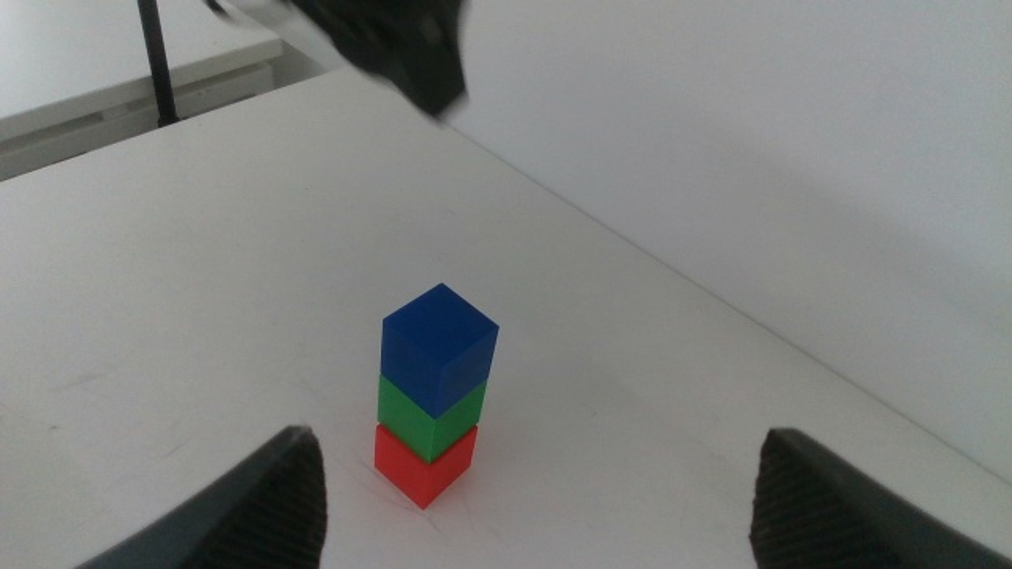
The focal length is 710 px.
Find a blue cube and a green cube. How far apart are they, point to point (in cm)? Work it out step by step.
Blue cube: pixel (440, 334), depth ≈ 41.6 cm
Green cube: pixel (427, 433), depth ≈ 44.4 cm
Gap in the image plane ≈ 6.4 cm
Depth gap = 44.4 - 41.6 = 2.8 cm
Distance = √(gap in the image plane² + depth gap²) = √(6.4² + 2.8²) = 7.0 cm
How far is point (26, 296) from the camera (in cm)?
57.5
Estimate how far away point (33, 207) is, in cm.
65.0
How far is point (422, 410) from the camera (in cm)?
43.4
